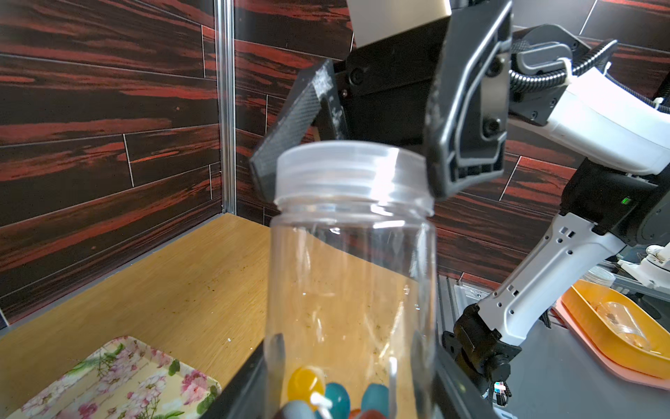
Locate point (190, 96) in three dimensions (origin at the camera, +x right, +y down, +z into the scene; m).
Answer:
(-0.382, -0.269, 0.585)

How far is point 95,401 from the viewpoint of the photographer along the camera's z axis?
0.318 meters

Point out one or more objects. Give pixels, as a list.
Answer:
- lidded jar (351, 289)
- lid (351, 170)

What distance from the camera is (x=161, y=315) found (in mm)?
442

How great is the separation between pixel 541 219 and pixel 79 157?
1000 millimetres

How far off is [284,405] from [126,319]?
0.537 metres

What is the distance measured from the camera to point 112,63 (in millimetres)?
422

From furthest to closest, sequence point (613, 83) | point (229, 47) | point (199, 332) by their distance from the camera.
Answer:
point (229, 47), point (199, 332), point (613, 83)

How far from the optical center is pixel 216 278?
1.788 feet

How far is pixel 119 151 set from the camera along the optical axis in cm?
46.9

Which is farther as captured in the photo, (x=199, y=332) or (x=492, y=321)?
(x=199, y=332)

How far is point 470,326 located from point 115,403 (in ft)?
1.767

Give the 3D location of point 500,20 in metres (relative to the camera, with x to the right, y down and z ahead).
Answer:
(0.057, -0.065, 0.085)

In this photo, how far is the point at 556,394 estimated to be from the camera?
46.2 cm

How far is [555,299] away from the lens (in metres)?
0.336

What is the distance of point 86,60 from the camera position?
0.389m

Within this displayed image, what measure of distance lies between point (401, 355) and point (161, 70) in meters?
0.681

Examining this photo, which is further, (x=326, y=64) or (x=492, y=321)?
(x=492, y=321)
